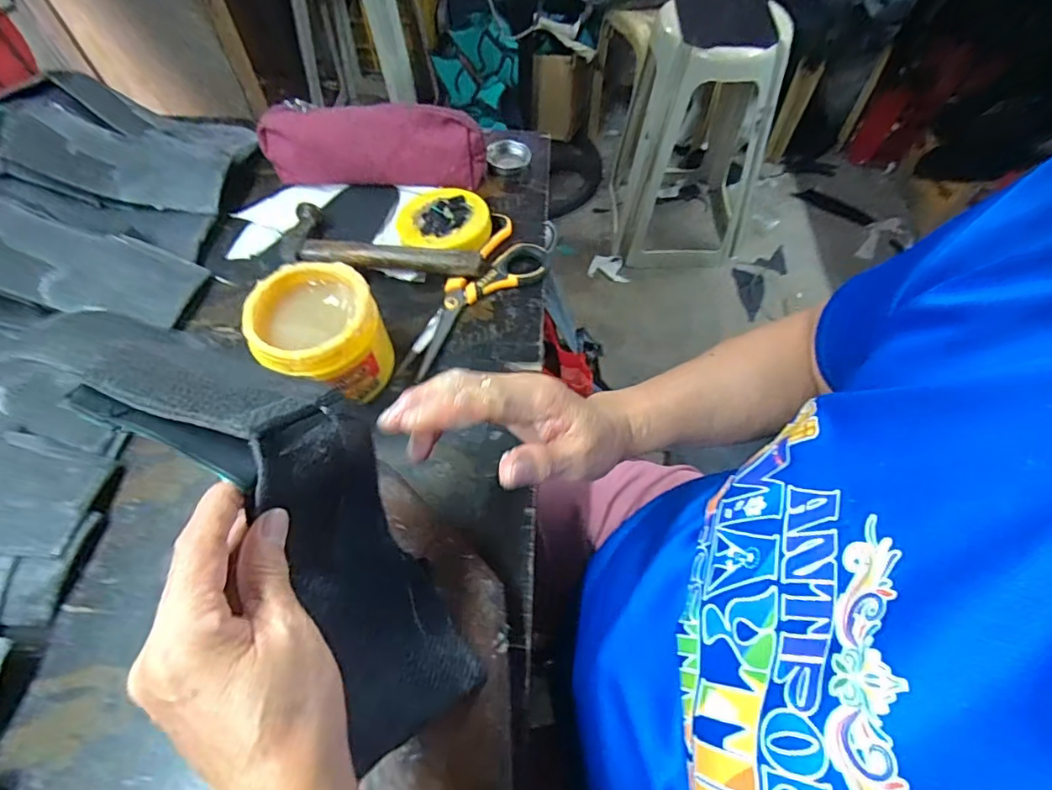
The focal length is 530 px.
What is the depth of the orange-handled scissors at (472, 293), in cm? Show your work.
Opposite edges: (544, 229), (426, 377)
Actual size across the line of sight: about 17.9 cm
Size in the image = sqrt((544 - 426)^2 + (377 - 229)^2) = 189 px
Distance = focal length * actual size / size in the image = 530 * 17.9 / 189 = 50.2 cm
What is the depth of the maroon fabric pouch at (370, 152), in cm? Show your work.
Opposite edges: (259, 142), (486, 147)
Actual size across the line of sight: about 23.8 cm
Size in the image = sqrt((486 - 259)^2 + (147 - 142)^2) = 227 px
Distance = focal length * actual size / size in the image = 530 * 23.8 / 227 = 55.6 cm
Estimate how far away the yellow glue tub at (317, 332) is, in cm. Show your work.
Opposite edges: (241, 332), (388, 333)
Actual size across the line of sight: about 11.8 cm
Size in the image = sqrt((388 - 241)^2 + (333 - 332)^2) = 147 px
Distance = focal length * actual size / size in the image = 530 * 11.8 / 147 = 42.5 cm
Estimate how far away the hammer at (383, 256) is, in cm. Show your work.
Opposite edges: (280, 245), (487, 263)
Actual size across the line of sight: about 20.1 cm
Size in the image = sqrt((487 - 280)^2 + (263 - 245)^2) = 208 px
Distance = focal length * actual size / size in the image = 530 * 20.1 / 208 = 51.2 cm
